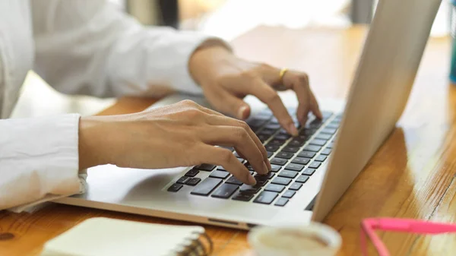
I want to know how far the laptop keyboard at (281, 159) is from the camera. Give it in cm. Leave out the unit.
99.4
Give me the range from the camera to the shirt cuff at (185, 55). Give it in cm. Leave out the unit.
125.3
Is point (78, 30) or point (50, 140) the nearer one?
point (50, 140)
does point (96, 123) exceed 200 cm in distance from the camera
(yes/no)
No
Between the keyboard key at (206, 186) and the shirt cuff at (185, 55), what's the distance, in cm? Leave out the unit.
36.7
What's the z-distance of the keyboard key at (206, 186) from the camera, in cm? Leave out the unit.
91.5
